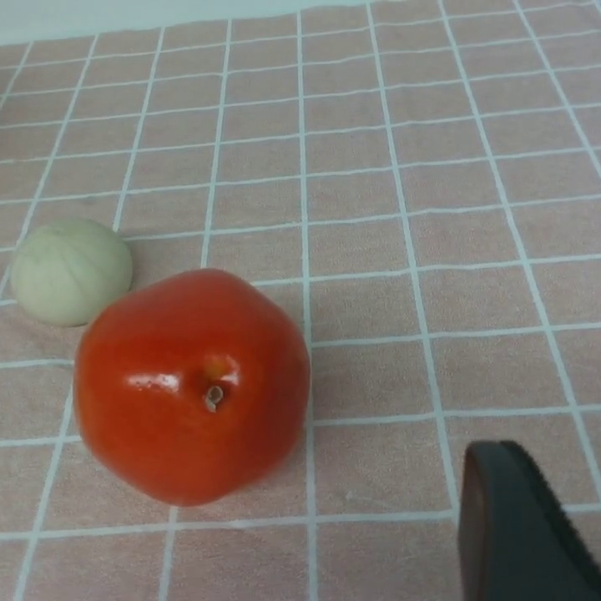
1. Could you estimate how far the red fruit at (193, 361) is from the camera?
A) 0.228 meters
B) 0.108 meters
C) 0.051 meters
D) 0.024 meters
A
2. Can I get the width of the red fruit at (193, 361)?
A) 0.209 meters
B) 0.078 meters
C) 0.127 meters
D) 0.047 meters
B
